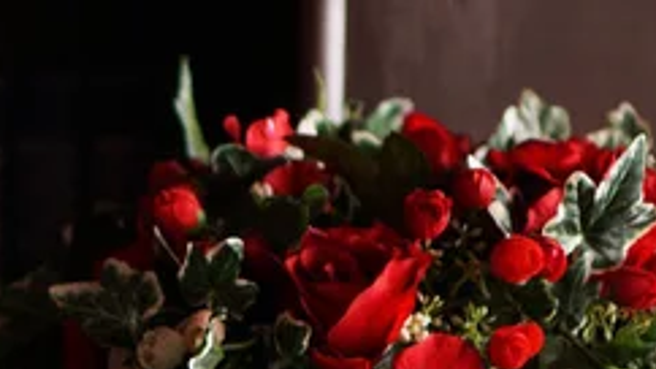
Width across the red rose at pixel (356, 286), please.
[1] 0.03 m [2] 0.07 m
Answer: [2] 0.07 m
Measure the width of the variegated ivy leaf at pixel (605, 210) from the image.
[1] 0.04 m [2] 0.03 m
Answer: [1] 0.04 m
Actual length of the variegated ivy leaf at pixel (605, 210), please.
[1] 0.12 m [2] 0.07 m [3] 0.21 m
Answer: [2] 0.07 m
